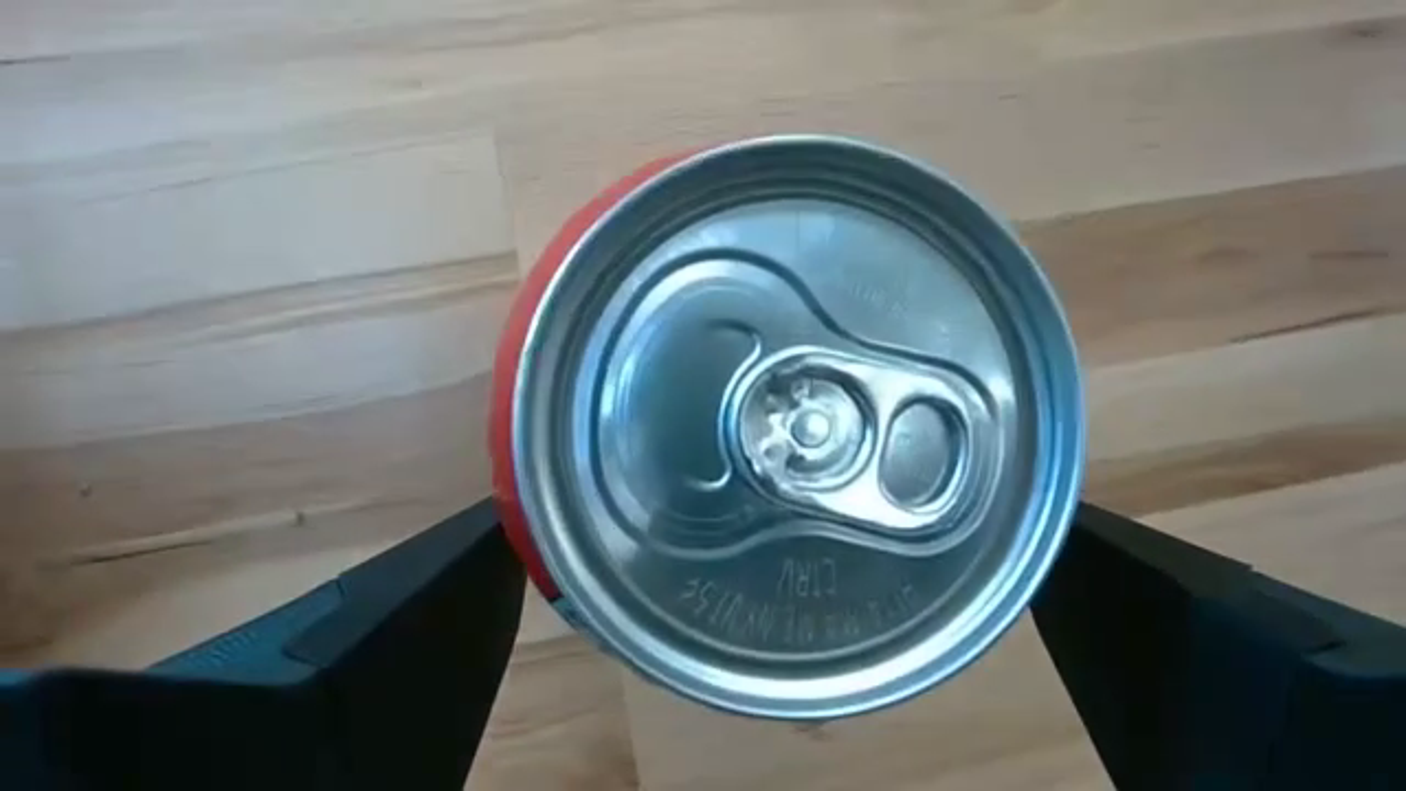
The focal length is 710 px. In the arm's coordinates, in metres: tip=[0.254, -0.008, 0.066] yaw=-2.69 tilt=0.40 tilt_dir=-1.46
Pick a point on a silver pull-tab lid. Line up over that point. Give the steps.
Silver pull-tab lid: pixel (794, 429)
Spot straight below the gripper: (774, 525)
Gap right in the image ≈ -0.004 m
Gap up in the image ≈ 0.015 m
Image right, in the arm's axes = (cos(yaw), sin(yaw)) = (cos(-2.69), sin(-2.69)) = (-0.900, -0.436)
Image up, in the arm's axes = (-sin(yaw), cos(yaw)) = (0.436, -0.900)
Move = gap right × image right + gap up × image up = -0.004 × (-0.900, -0.436) + 0.015 × (0.436, -0.900) = (0.010, -0.012) m
Target = tip + move = (0.254, -0.008) + (0.010, -0.012) = (0.264, -0.020) m
Length of the move = √(0.010² + (-0.012)²) = 0.016 m
Lined up to begin with (within 0.02 m)? 0.016 < 0.02, so yes
